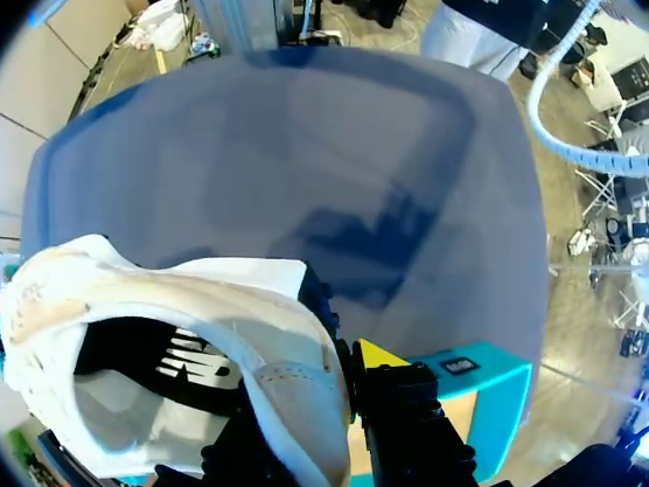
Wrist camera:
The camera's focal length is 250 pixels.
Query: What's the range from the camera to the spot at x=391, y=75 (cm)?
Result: The depth is 41.9 centimetres.
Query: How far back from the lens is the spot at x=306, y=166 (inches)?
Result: Maybe 15.6 inches.
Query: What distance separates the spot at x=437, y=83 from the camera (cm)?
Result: It's 42.5 centimetres away.
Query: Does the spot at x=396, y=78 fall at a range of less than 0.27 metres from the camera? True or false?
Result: false
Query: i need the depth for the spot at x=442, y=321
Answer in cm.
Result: About 39.0 centimetres.
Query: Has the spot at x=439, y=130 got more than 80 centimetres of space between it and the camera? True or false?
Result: false
